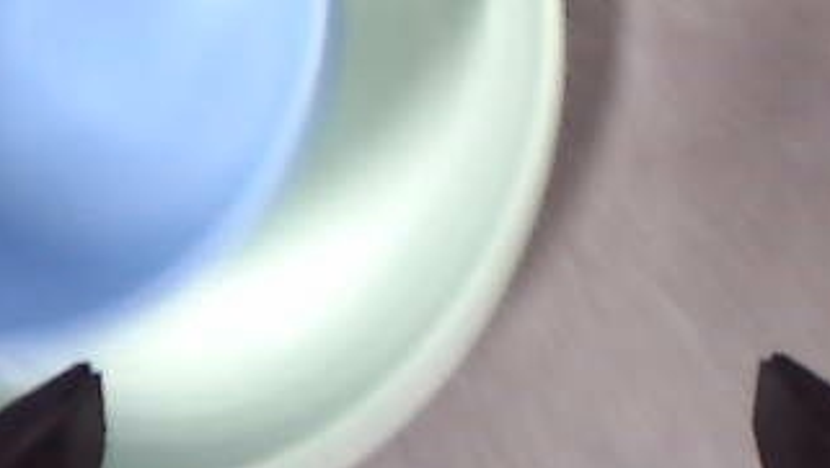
The left/right gap between the gripper fingers and the bowl seen at 24,19 measures 0.104 m to the left.
Measured from the camera, the plate seen at 435,19 is 0.270 m away.
From the viewpoint of this photo, the bowl seen at 24,19 is 0.300 m away.
